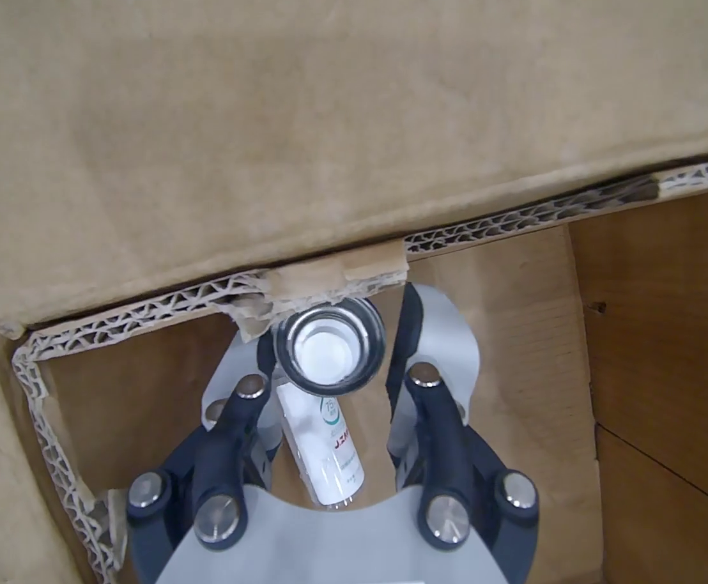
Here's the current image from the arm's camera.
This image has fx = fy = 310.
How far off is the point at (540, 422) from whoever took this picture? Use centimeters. Estimated at 21.4 centimeters.
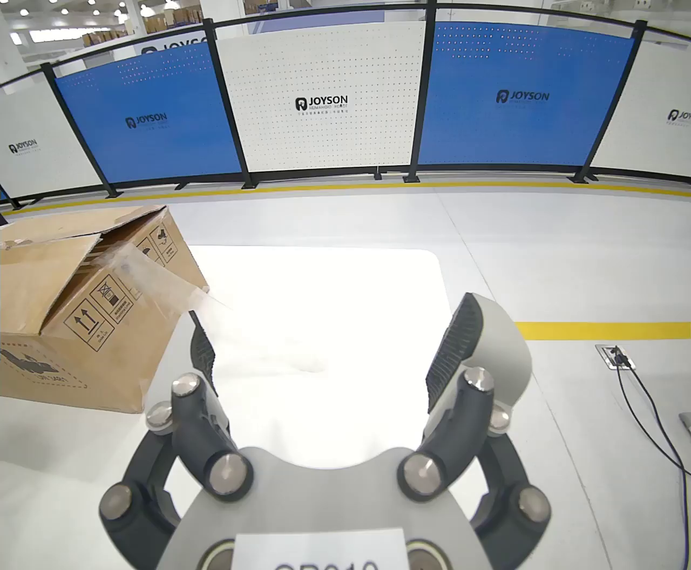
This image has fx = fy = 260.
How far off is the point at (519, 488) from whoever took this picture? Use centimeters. Estimated at 6.6 centimeters.
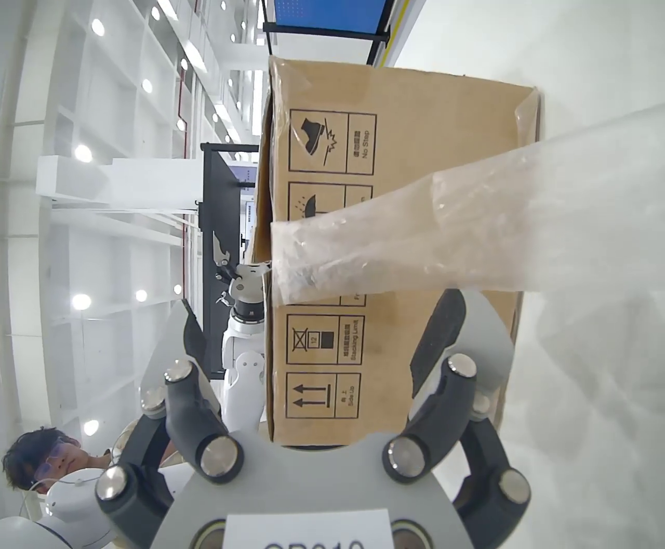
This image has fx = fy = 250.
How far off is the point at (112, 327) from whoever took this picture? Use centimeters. Estimated at 390.2 centimeters.
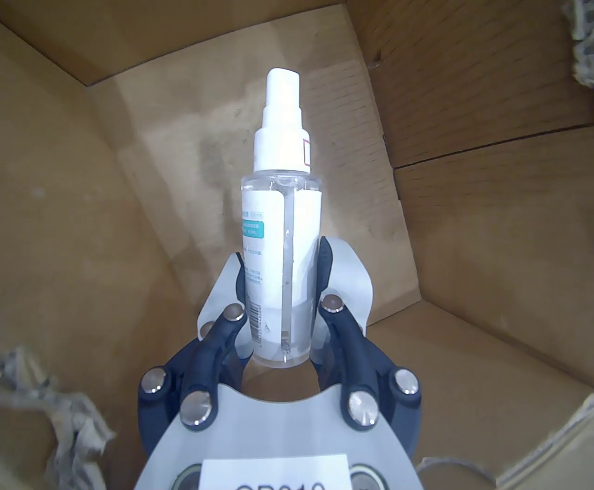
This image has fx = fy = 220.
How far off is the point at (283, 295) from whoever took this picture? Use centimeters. Estimated at 10.2 centimeters.
